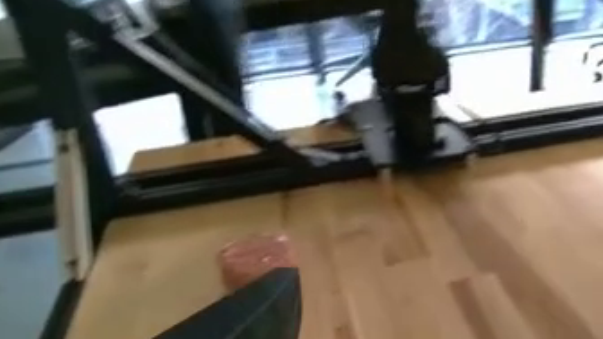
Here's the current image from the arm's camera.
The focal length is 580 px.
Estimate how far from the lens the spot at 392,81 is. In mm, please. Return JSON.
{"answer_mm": 646}
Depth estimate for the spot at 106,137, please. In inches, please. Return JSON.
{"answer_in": 26.3}
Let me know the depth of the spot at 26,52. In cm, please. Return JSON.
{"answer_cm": 60.8}
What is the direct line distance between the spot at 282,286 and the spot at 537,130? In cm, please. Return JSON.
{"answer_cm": 69.2}
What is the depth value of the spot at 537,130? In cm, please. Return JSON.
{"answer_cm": 71.4}
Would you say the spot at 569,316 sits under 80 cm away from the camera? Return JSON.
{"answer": true}
